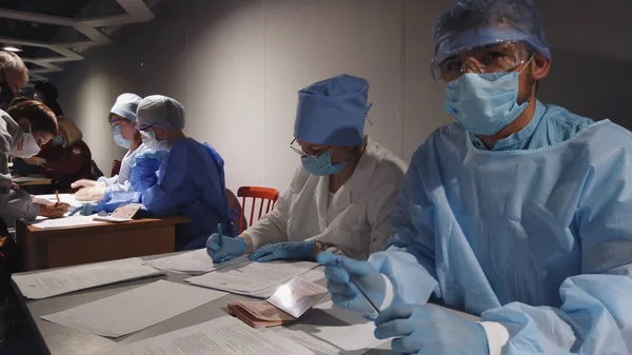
In terms of distance to the camera, between the eyeglasses near x=482, y=60 and the blue latex glove near x=284, y=252 the larger belongs to the blue latex glove.
Going straight from the blue latex glove near x=284, y=252 to the eyeglasses near x=482, y=60 covers 0.61 meters.
Of the blue medical cap near x=333, y=112 and the paper document near x=135, y=308, the one with the larger depth is the blue medical cap.
